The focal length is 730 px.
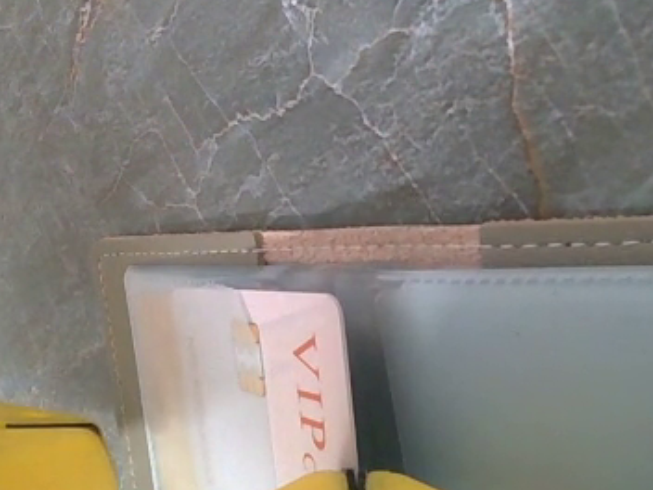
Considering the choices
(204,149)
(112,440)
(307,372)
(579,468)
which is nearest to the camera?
(579,468)

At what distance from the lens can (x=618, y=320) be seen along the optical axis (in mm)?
82

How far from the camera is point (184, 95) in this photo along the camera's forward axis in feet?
0.436

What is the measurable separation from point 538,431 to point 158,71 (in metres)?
0.093

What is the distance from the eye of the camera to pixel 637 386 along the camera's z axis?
8.2 centimetres

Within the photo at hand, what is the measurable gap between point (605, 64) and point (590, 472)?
0.161ft

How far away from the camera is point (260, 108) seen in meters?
0.120

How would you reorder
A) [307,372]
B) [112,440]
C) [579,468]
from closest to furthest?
[579,468]
[307,372]
[112,440]

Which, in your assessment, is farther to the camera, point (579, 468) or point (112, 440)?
point (112, 440)

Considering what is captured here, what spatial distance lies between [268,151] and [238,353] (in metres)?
0.036

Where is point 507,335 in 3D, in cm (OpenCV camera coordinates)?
(2.3, 1.2, 9.3)

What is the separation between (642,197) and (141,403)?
12.2 centimetres

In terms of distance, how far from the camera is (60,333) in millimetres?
190

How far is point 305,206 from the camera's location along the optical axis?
4.61 inches

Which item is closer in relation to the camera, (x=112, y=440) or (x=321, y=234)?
(x=321, y=234)

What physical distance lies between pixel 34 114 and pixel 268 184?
0.268ft

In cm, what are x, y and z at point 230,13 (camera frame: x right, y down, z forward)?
(-1.6, -3.8, 12.0)

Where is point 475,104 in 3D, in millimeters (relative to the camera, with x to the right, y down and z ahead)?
(19, -18, 92)

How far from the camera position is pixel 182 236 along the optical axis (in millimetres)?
143

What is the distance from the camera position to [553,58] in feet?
0.273

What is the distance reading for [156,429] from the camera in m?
0.161

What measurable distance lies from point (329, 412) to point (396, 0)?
2.33 inches

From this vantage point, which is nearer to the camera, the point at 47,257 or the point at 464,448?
the point at 464,448
